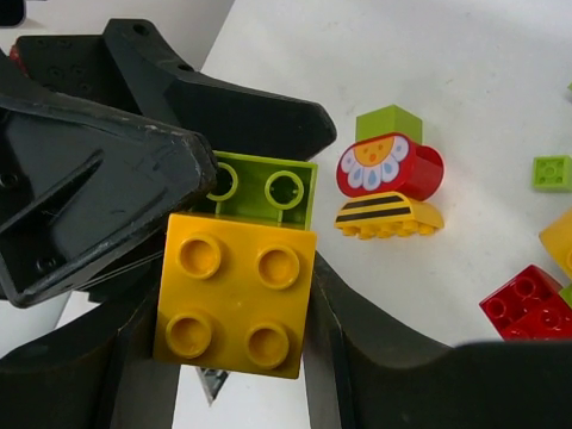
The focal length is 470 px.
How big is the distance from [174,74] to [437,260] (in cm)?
19.9

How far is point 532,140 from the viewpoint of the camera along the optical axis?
263 mm

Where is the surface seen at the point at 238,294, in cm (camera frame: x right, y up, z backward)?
(-1.0, -1.7, -10.2)

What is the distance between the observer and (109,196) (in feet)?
0.41

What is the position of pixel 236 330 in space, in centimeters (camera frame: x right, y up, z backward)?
(-1.1, -2.5, -10.3)

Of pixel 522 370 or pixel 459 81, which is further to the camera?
pixel 459 81

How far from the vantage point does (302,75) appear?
17.01 inches

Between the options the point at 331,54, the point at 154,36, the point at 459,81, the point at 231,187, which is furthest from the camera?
the point at 331,54

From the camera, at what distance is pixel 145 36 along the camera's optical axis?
19.4 cm

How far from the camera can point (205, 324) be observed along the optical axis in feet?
0.33

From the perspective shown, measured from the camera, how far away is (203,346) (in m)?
0.10

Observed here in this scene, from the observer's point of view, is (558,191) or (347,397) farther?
(558,191)

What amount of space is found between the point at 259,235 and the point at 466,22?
0.899 ft

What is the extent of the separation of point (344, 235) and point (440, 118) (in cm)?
9.9

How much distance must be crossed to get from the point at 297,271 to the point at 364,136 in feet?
0.75

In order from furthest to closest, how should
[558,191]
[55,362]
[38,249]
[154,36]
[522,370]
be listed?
[558,191], [154,36], [38,249], [55,362], [522,370]

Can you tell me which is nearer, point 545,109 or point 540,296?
point 540,296

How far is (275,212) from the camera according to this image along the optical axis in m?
0.12

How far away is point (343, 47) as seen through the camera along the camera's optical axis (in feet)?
1.30

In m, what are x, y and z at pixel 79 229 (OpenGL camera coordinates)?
(-0.061, -0.004, -0.137)

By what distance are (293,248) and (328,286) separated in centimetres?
1.3

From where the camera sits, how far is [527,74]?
0.889 feet

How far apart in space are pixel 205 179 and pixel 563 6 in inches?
10.02
